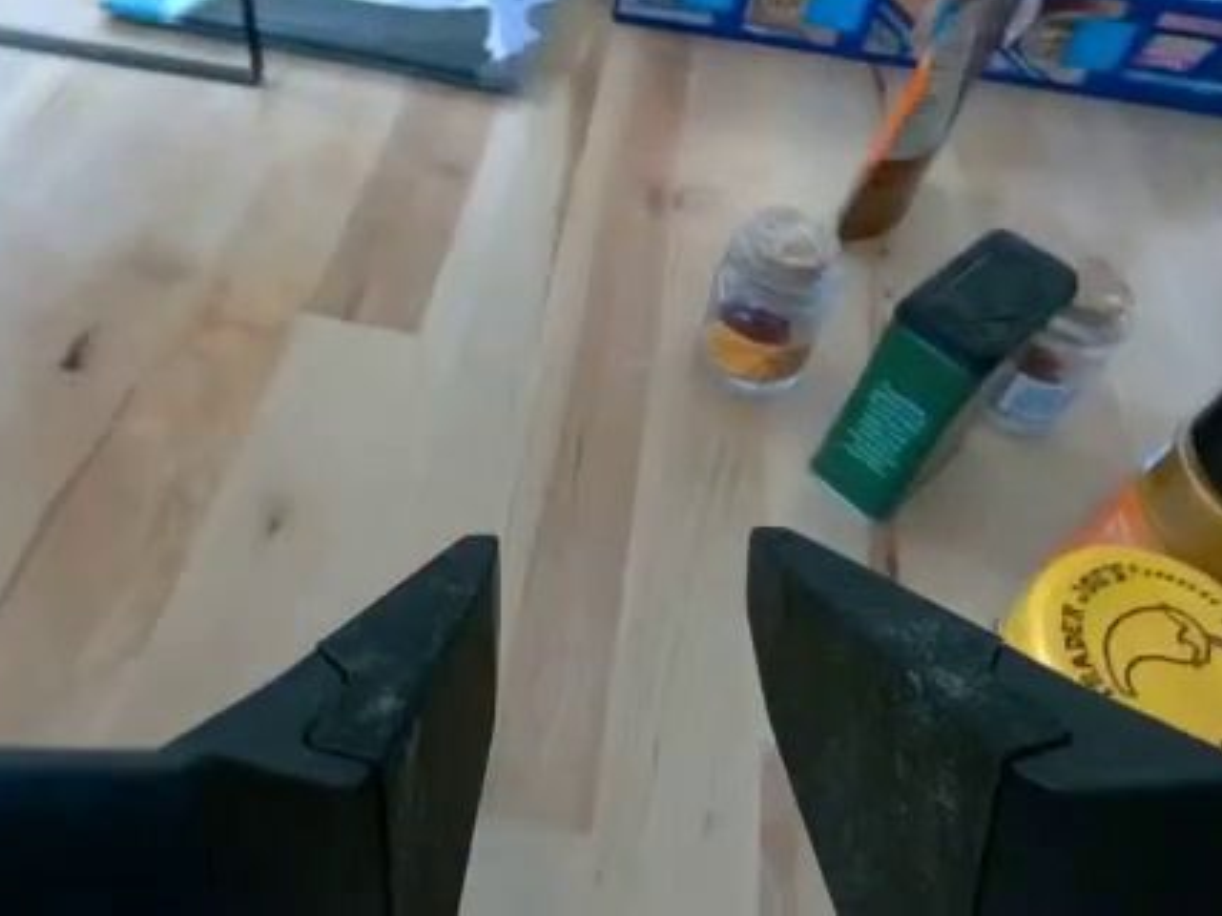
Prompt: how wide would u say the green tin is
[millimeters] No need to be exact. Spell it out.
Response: thirty-four millimetres

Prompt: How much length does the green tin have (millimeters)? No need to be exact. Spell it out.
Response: ninety-six millimetres

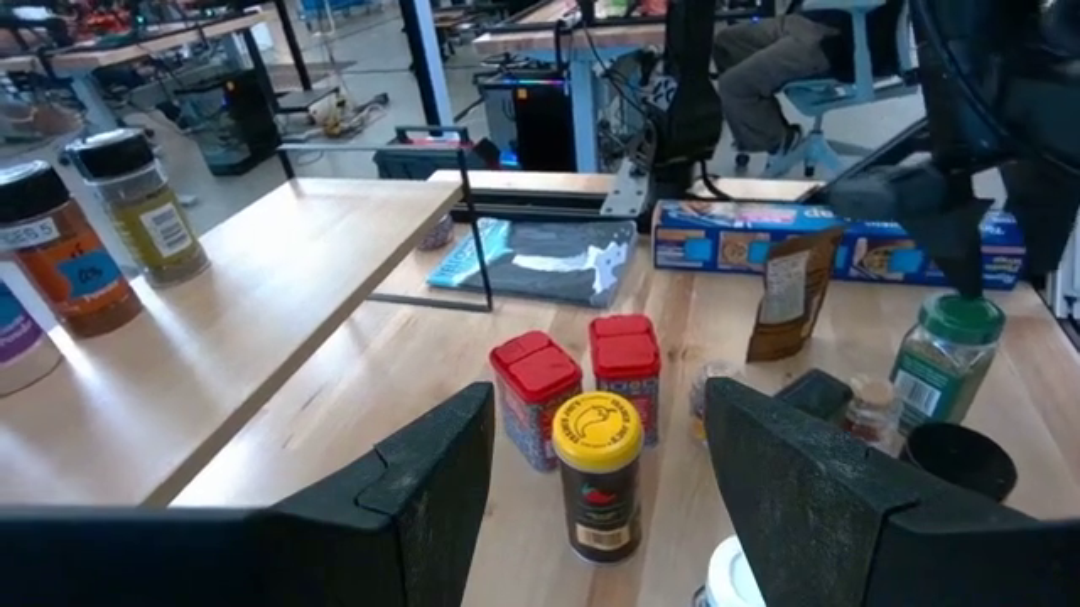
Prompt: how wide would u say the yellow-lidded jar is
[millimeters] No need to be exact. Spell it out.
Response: forty-one millimetres

